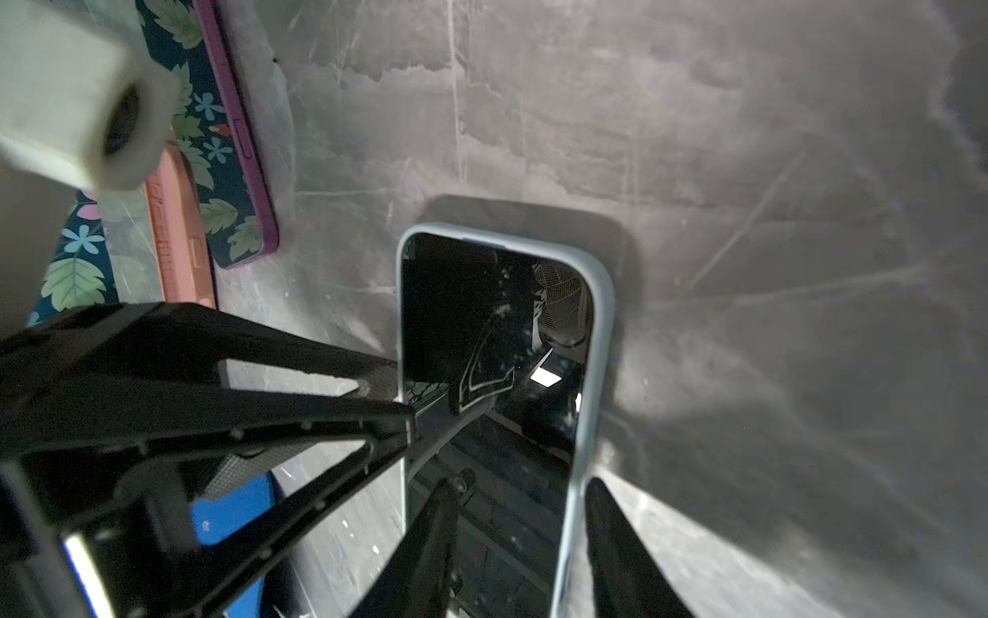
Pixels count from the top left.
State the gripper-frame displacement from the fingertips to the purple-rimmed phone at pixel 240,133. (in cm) Go 13.2 centimetres left, 7.9 centimetres up and 12.5 centimetres forward.
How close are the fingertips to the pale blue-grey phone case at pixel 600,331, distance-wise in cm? My estimate: 4.9 centimetres.
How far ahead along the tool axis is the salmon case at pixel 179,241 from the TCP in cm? Approx. 15.5 centimetres.
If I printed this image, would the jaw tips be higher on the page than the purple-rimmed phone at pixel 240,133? No.
